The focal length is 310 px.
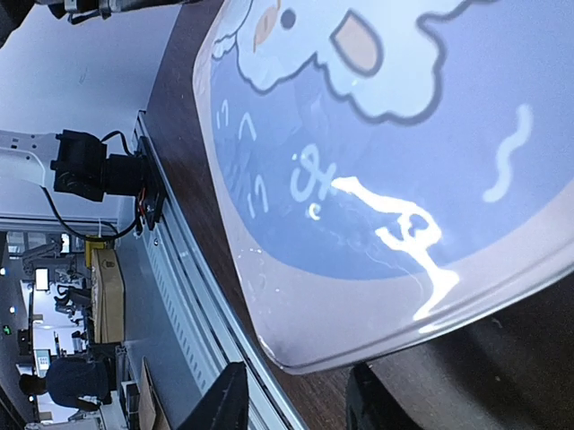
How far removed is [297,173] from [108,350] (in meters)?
3.207

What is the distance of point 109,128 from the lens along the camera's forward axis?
0.549 metres

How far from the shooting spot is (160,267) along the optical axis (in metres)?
0.371

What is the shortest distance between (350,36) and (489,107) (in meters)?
0.039

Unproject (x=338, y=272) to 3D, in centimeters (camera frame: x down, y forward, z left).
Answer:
(1.4, 7.2, -1.1)

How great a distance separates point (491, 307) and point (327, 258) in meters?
0.041

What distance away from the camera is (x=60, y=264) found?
1033 millimetres

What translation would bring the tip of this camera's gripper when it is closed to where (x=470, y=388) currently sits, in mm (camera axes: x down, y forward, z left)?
(17, 3, -71)

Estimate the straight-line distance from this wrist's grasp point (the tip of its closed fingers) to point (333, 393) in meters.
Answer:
0.079

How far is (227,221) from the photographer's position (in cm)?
11.7

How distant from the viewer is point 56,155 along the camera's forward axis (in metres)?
0.315

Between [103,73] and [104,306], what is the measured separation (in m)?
0.490

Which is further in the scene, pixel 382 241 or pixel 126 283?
pixel 126 283

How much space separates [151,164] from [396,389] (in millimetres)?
416

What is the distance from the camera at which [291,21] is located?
0.083 meters

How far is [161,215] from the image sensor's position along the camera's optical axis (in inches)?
15.10

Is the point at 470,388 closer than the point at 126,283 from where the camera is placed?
Yes

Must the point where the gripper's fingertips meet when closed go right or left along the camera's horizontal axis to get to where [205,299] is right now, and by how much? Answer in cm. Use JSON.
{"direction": "left", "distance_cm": 8.2}

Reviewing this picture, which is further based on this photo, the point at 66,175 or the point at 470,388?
the point at 66,175

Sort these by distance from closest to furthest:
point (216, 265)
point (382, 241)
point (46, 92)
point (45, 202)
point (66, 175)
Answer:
point (382, 241)
point (216, 265)
point (66, 175)
point (46, 92)
point (45, 202)

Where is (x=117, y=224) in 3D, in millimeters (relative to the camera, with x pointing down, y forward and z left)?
(28, 658, 421)

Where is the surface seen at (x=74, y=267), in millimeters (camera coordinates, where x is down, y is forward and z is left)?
(235, 1073, 936)

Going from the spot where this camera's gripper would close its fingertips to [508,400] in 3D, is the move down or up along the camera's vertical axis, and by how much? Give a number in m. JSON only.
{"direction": "down", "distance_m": 0.019}

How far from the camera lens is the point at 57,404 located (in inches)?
61.83

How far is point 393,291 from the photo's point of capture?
0.061m

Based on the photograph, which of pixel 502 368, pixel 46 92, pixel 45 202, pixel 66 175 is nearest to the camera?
pixel 502 368

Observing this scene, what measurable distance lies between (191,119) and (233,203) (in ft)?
0.821
